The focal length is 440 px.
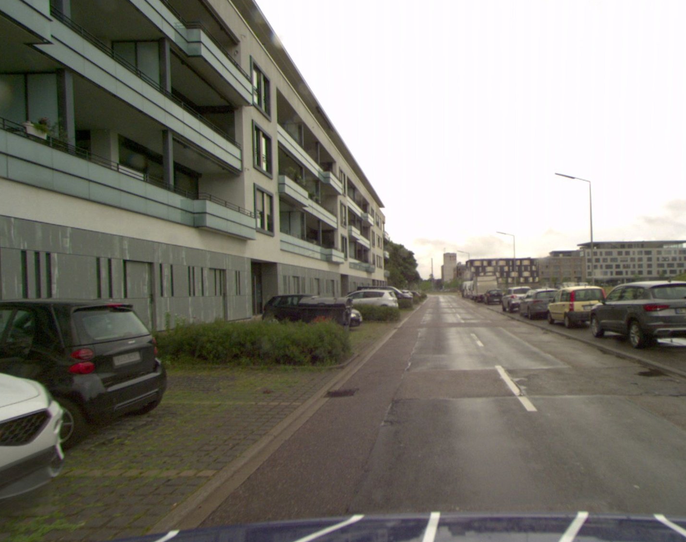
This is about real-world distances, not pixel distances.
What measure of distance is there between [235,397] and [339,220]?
38957 millimetres

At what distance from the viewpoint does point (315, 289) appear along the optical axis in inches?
1443

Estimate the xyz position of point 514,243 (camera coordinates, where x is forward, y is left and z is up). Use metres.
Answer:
(54.12, -22.63, 3.68)

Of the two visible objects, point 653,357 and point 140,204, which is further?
point 140,204

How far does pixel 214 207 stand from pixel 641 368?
17488 millimetres

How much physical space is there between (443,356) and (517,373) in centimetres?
268

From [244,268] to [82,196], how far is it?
10.2 m

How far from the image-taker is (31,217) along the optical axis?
12.8 meters

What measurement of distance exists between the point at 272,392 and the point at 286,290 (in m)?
22.5

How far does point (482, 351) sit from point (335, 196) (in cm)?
3656

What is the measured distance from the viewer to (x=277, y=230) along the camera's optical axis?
29.0m

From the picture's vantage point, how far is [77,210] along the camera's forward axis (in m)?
14.2

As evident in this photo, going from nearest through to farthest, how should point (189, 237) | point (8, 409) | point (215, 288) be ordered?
point (8, 409) → point (189, 237) → point (215, 288)

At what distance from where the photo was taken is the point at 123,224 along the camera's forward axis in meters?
15.9

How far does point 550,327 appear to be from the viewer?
16395 millimetres

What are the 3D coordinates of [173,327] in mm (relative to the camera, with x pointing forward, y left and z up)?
(11203, 3765, -1357)

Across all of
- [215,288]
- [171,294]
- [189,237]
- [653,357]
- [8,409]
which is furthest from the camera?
[215,288]

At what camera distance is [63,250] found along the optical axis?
13.7m

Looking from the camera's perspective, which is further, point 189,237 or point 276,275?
point 276,275

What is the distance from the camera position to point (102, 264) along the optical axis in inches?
588

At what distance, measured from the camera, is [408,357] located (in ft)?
35.4

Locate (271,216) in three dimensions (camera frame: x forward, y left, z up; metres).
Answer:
(28.29, 3.99, 3.26)

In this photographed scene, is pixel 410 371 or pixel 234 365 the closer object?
pixel 410 371
